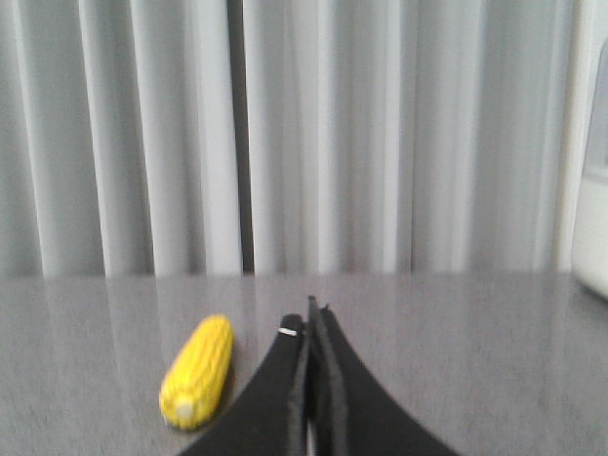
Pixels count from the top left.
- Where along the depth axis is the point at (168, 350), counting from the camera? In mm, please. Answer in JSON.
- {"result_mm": 559}
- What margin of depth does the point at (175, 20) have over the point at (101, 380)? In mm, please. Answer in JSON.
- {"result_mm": 273}
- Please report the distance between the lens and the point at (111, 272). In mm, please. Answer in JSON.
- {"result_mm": 830}
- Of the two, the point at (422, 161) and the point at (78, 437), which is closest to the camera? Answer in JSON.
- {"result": "point at (78, 437)"}
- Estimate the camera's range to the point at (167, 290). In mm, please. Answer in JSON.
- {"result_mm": 759}
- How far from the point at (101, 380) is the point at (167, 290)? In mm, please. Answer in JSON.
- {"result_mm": 270}
